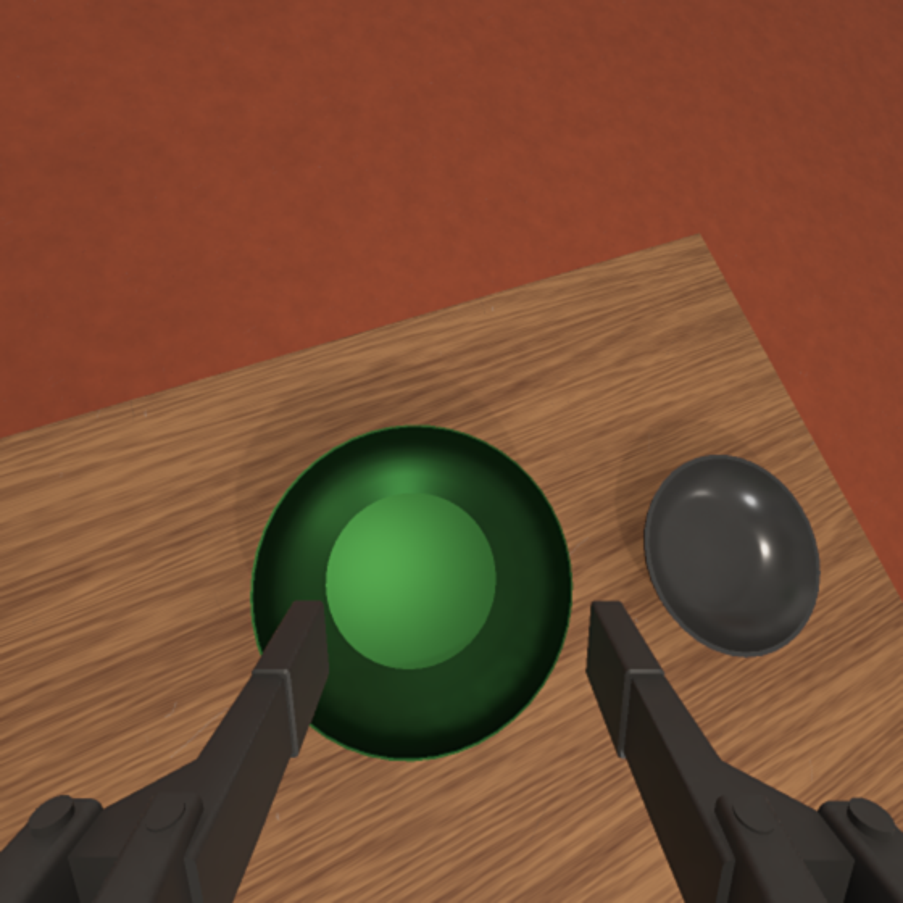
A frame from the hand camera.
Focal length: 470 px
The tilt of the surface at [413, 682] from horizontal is 28°.
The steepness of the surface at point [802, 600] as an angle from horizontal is 61°.
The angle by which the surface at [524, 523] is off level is 46°.
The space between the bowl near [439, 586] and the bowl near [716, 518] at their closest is 2.3 inches.
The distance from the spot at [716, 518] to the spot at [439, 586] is 8.0 inches.
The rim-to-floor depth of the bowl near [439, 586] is 1.5 inches.
